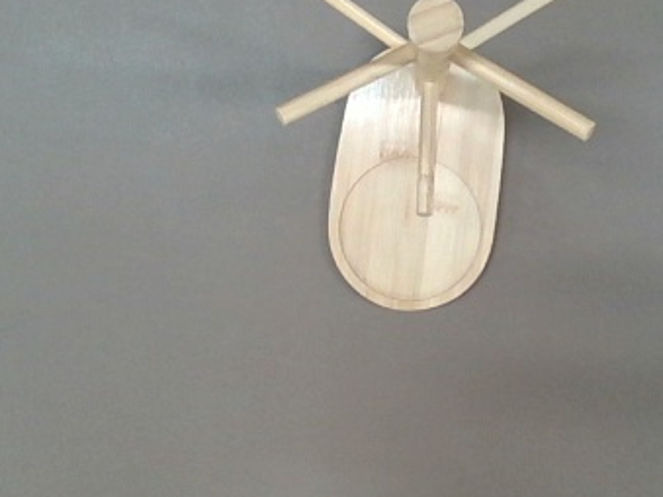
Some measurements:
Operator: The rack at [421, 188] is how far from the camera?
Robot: ~17.7 in
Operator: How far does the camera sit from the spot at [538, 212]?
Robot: ~24.6 in
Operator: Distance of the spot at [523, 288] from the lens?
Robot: ~25.0 in
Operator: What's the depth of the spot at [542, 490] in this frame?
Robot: ~25.7 in
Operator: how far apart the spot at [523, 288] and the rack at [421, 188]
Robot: ~8.9 in
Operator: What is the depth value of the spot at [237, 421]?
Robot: ~26.7 in
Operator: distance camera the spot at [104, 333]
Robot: ~26.8 in
